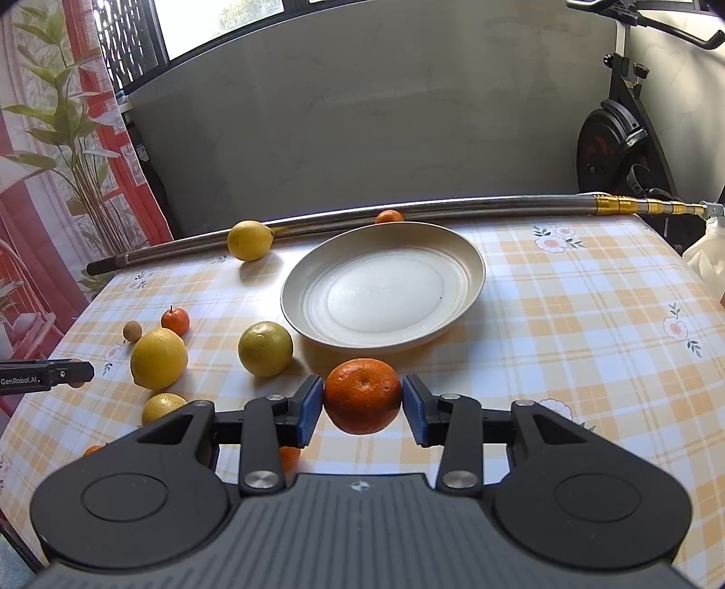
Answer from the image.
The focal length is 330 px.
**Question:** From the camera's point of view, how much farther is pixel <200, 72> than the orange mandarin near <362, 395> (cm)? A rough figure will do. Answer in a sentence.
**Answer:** Relative to the orange mandarin near <362, 395>, pixel <200, 72> is further back by 100 cm.

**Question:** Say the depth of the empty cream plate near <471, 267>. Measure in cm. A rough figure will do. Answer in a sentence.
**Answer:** The photo places the empty cream plate near <471, 267> at a depth of 31 cm.

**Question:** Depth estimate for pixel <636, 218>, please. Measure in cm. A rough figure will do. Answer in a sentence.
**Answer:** Pixel <636, 218> lies at roughly 35 cm from the camera.

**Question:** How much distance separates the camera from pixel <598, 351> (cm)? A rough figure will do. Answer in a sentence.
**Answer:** The depth at pixel <598, 351> is 22 cm.

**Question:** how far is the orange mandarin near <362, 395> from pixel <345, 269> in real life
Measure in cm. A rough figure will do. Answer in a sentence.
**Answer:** The Euclidean distance from pixel <345, 269> to the orange mandarin near <362, 395> measures 26 cm.

